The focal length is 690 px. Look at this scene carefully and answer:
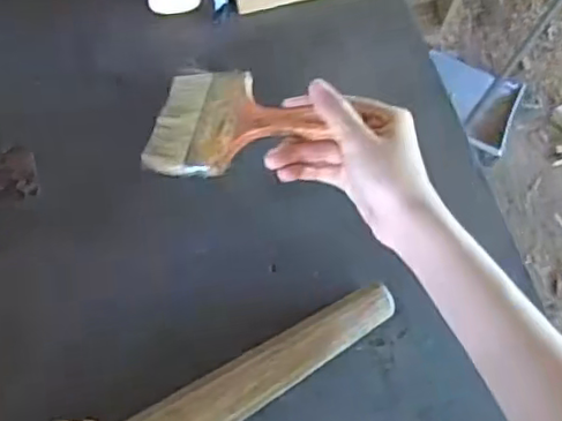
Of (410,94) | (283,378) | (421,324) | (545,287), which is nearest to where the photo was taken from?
(283,378)

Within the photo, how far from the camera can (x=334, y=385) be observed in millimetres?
477

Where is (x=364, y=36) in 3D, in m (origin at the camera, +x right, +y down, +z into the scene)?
(0.072, -0.152, 0.599)

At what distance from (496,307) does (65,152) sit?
34.4 cm

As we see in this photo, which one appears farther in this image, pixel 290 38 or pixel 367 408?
pixel 290 38

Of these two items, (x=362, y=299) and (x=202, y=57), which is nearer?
(x=362, y=299)

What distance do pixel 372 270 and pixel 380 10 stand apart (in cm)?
23.9

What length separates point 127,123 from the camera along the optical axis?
0.559 m

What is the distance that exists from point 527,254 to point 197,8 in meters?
0.985

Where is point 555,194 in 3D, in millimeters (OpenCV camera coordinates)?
(568, -34, 1444)

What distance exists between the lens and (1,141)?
1.786ft

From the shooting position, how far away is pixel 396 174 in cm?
43.7

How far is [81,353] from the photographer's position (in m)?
0.475

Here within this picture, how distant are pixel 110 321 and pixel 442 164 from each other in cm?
28.3

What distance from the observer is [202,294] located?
502 millimetres

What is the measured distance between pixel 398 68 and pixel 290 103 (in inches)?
4.67

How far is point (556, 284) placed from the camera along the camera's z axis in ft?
4.442

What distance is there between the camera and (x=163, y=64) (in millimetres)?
582

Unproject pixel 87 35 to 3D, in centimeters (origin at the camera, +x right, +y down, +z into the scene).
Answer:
(-16.9, -15.3, 59.0)

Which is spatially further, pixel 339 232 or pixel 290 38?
pixel 290 38

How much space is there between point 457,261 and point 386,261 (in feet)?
0.309

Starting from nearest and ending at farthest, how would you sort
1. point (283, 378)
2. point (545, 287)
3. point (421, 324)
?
point (283, 378)
point (421, 324)
point (545, 287)

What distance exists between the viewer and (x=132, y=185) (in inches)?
20.87
